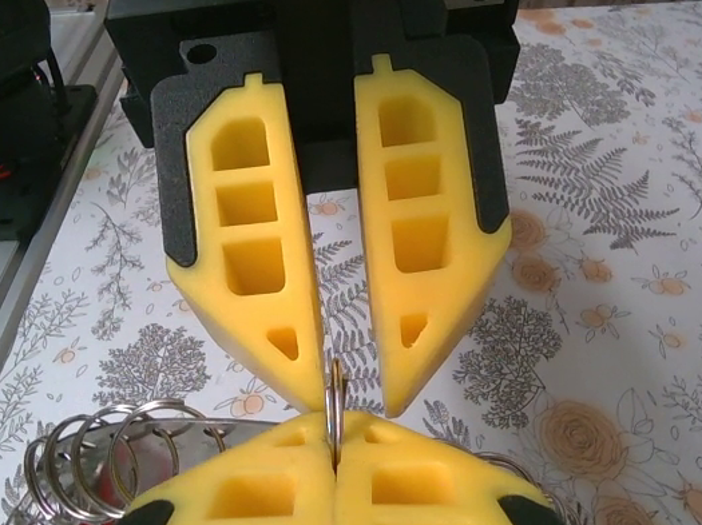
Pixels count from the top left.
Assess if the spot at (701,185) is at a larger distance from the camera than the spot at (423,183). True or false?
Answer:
true
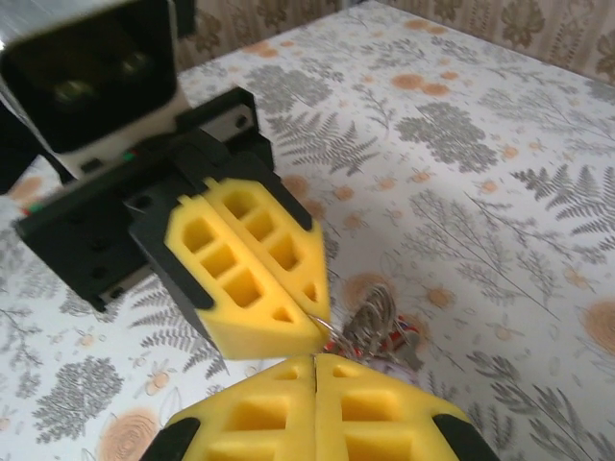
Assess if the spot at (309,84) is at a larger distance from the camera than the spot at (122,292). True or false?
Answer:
true
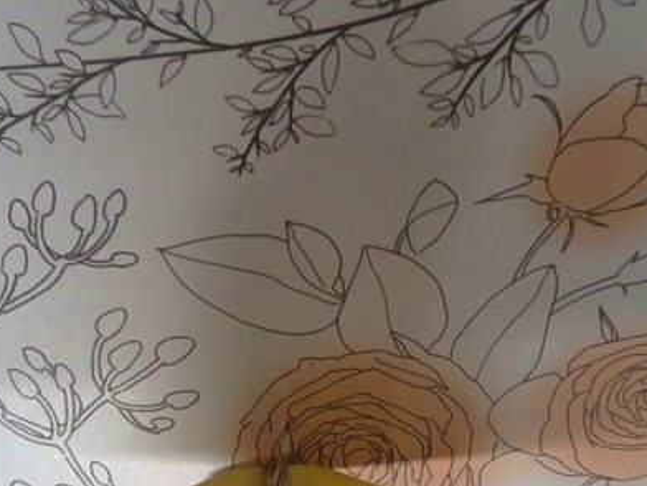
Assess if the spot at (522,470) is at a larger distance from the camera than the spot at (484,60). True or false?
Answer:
true
